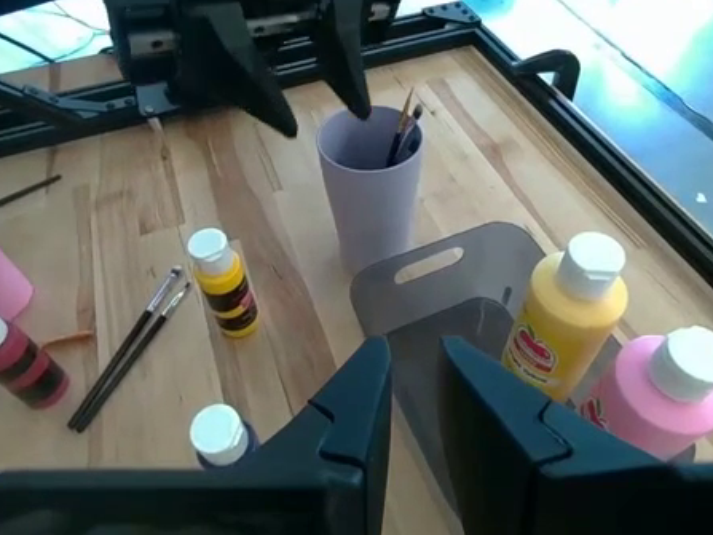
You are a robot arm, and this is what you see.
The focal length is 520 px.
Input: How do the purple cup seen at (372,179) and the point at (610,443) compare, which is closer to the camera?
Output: The point at (610,443) sits closer.
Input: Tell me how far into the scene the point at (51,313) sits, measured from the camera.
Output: Its depth is about 43.9 centimeters.
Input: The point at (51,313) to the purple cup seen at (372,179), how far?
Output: They're about 30.0 centimeters apart.
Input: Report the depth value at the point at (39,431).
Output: Roughly 37.5 centimeters.
